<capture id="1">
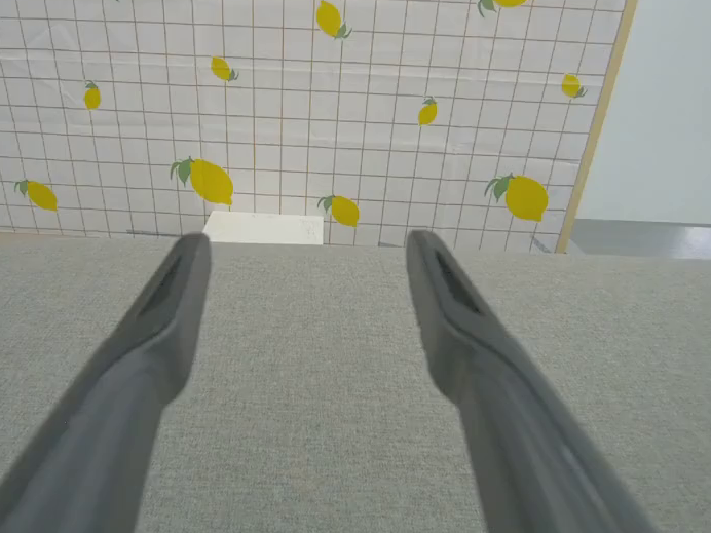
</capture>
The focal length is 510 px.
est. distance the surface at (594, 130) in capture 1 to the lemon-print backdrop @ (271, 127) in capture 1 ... 0.563 metres.
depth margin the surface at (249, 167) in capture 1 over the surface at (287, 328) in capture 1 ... 0.562 metres.
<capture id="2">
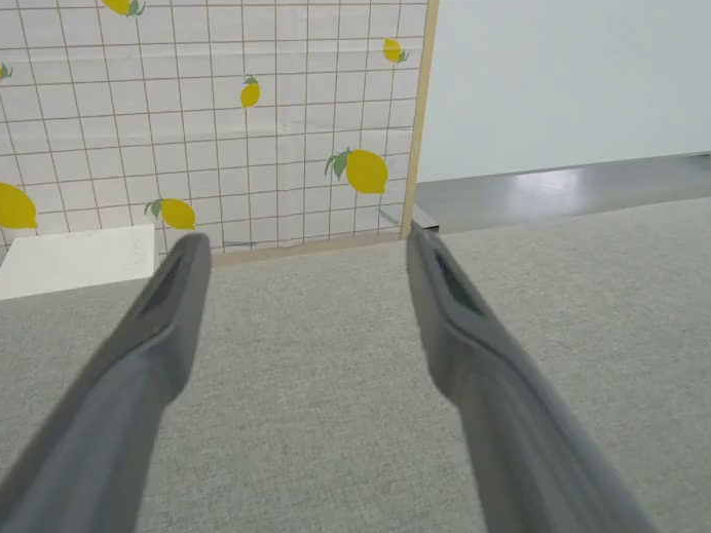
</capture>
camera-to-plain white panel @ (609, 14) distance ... 1.110 metres.
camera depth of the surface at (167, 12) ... 0.645 metres.
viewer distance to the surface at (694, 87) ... 1.314 metres.
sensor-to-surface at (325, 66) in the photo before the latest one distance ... 0.823 metres.
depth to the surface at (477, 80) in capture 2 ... 1.082 metres.
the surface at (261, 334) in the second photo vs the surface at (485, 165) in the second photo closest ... The surface at (261, 334) in the second photo.
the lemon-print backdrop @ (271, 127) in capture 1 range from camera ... 0.874 metres.
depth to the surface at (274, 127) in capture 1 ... 0.874 metres.
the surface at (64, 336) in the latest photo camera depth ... 0.285 metres.
